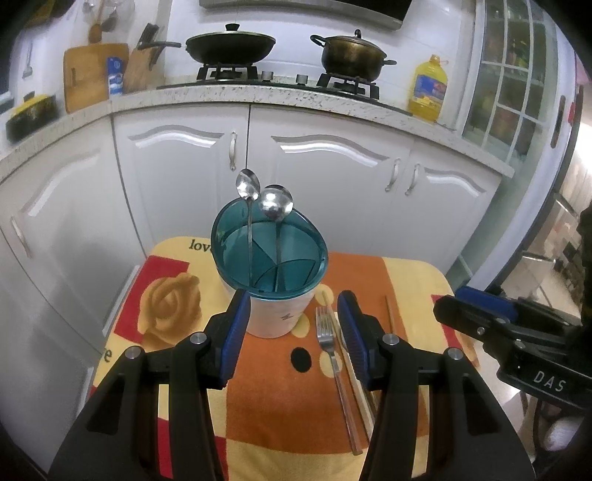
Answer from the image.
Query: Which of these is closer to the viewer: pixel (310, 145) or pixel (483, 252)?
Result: pixel (310, 145)
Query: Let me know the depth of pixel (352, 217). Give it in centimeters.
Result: 69.2 centimeters
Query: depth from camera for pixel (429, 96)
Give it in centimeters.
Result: 72.9 centimeters
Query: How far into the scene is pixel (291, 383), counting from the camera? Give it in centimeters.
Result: 23.5 centimeters
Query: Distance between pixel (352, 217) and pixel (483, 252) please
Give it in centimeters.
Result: 61.3 centimeters
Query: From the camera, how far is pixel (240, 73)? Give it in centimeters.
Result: 65.4 centimeters
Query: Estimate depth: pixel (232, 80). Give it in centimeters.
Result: 54.1 centimeters
